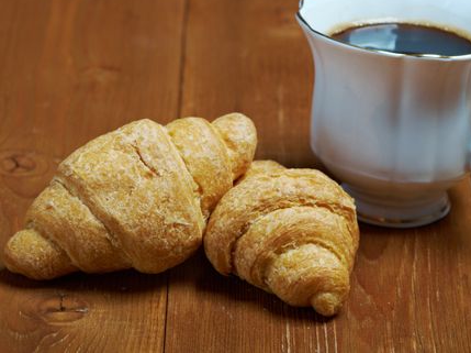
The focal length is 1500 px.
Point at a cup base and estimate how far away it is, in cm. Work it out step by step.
Location: (400, 209)
Endpoints: (357, 208), (448, 212)
Size in pixels = sqrt((448 - 357)**2 + (212 - 208)**2) = 91 px
Real size ~ 3.6 cm
Depth = focal length * real size / size in pixels = 1500 * 3.6 / 91 = 59.3 cm
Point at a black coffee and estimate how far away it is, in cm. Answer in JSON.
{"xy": [407, 39], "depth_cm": 59.8}
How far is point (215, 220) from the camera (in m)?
0.539
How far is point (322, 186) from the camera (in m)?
0.543
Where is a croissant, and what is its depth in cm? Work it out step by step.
Location: (287, 235)
Endpoints: (223, 196), (349, 274)
Size in pixels = sqrt((349 - 223)**2 + (274 - 196)**2) = 148 px
Real size ~ 5.3 cm
Depth = focal length * real size / size in pixels = 1500 * 5.3 / 148 = 53.7 cm
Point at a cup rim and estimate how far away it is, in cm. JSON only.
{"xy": [401, 54], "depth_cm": 54.5}
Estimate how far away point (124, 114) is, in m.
0.655
